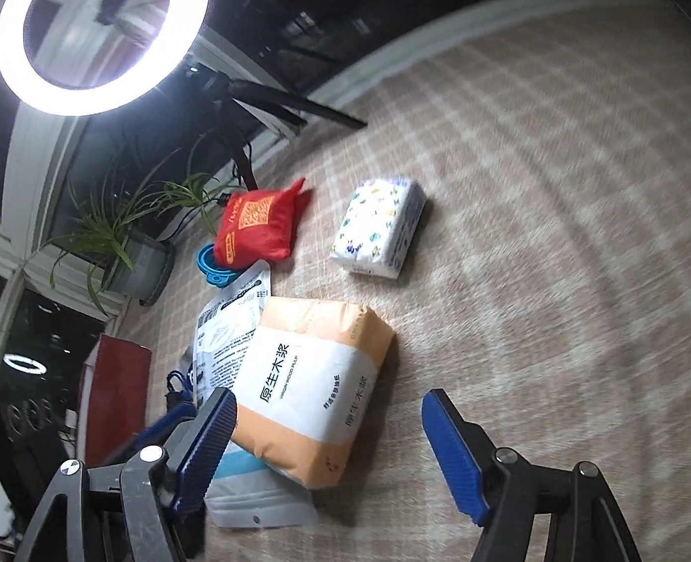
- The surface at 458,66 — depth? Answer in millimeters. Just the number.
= 282
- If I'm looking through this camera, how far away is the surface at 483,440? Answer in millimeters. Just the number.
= 76
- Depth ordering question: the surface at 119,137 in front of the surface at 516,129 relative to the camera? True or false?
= False
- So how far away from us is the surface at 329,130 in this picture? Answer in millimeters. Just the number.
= 377
